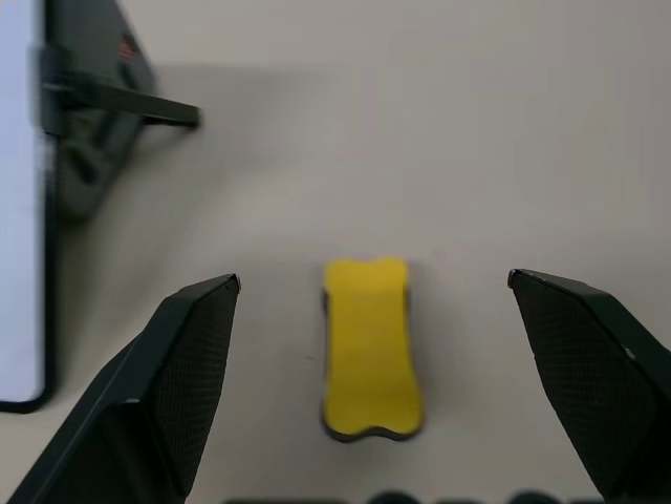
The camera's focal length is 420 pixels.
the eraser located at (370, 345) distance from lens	15.2 centimetres
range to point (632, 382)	6.1 centimetres
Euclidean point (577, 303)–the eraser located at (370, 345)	8.6 centimetres
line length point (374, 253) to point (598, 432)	11.8 centimetres
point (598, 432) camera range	6.9 centimetres
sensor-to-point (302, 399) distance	15.3 centimetres
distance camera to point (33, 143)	14.3 centimetres
